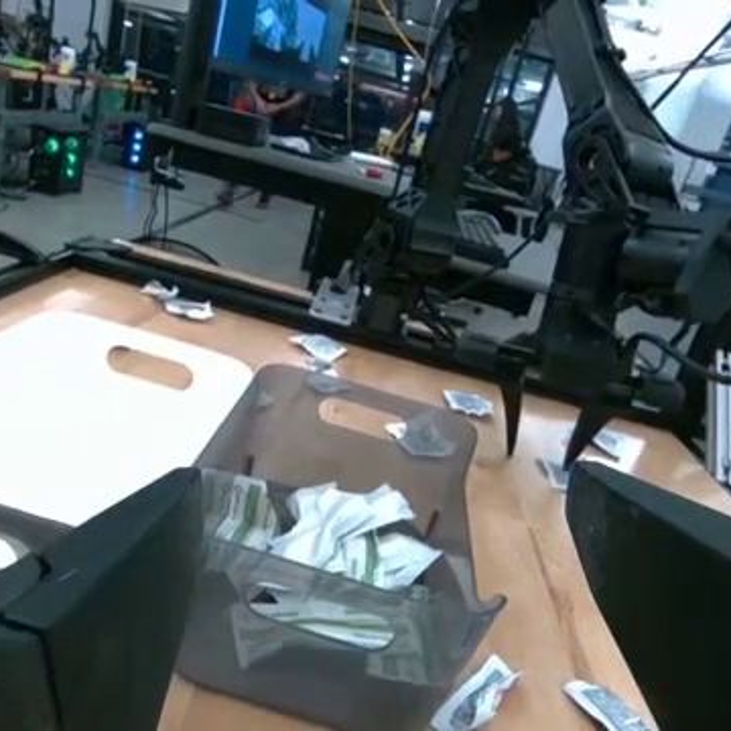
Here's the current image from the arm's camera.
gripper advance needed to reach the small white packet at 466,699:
5 in
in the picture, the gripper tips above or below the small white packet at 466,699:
above
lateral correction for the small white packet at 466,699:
right
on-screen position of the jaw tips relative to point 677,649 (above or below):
above
